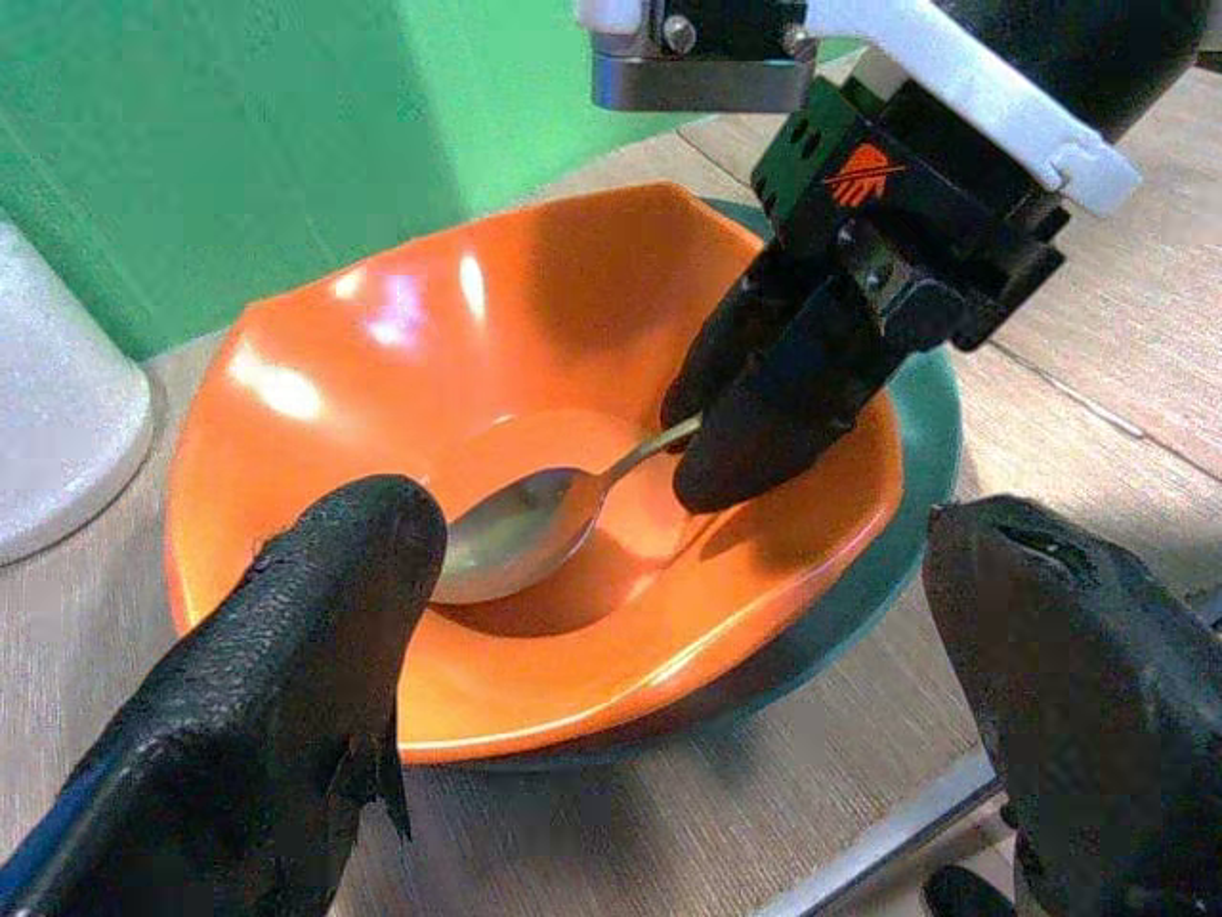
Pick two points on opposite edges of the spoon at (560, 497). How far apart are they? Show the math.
True size ≈ 2.5 cm
Edge pixels: (546, 468), (583, 541)
Size in the image = √((583 − 546)² + (541 − 468)²) = 82 px
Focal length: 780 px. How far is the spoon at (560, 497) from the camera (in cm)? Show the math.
Depth = focal length × true size / size in the image = 780 × 2.5 / 82 = 23.8 cm
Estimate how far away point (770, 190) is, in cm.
15.7
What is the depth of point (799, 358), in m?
0.160
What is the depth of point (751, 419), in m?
0.177
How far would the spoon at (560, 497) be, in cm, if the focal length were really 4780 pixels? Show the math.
Depth = focal length × true size / size in the image = 4780 × 2.5 / 82 = 145.7 cm
